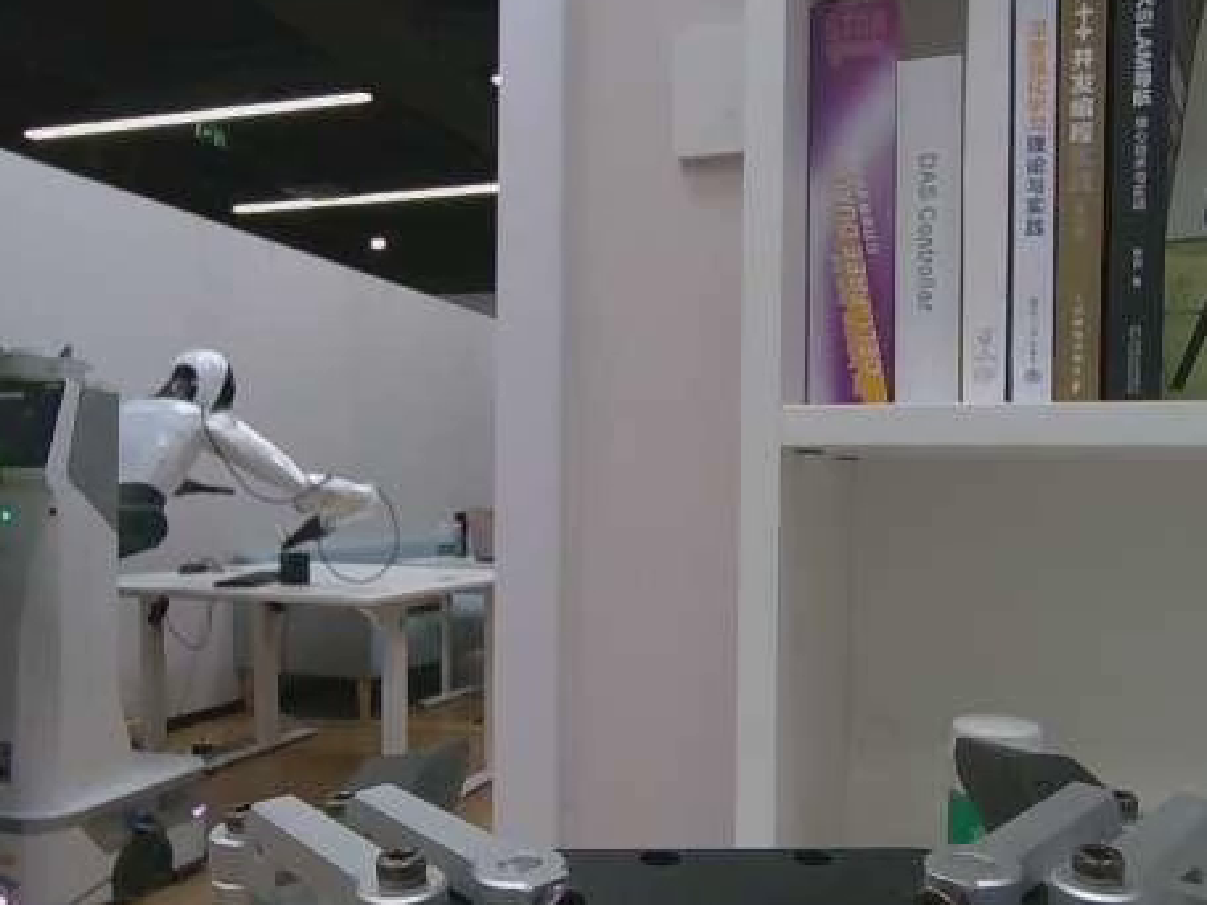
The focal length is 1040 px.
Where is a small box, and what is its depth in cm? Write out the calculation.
Location: (853, 35)
Edges: (811, 199), (893, 200)
Size in pixels = √((893 - 811)² + (200 - 199)²) = 82 px
True size ≈ 3.9 cm
Distance = focal length × true size / size in pixels = 1040 × 3.9 / 82 = 49.5 cm
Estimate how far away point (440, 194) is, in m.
6.546
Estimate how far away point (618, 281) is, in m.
0.735
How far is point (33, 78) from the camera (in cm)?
661.7
